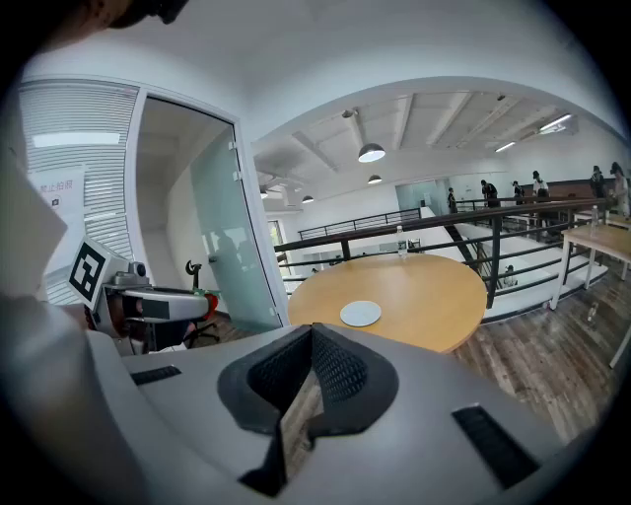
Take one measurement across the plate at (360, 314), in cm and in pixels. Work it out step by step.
True size ≈ 15.1 cm
Opposite edges: (340, 314), (381, 314)
Size in the image = 381 − 340 = 41 px
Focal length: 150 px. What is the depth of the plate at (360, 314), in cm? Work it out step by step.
Distance = focal length × true size ÷ size in the image = 150 × 15.1 ÷ 41 = 55.2 cm
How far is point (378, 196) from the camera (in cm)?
519.3
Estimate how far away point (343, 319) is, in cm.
51.8
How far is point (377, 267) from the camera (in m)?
1.010
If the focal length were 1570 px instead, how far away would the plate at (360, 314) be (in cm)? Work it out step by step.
Distance = focal length × true size ÷ size in the image = 1570 × 15.1 ÷ 41 = 578.2 cm
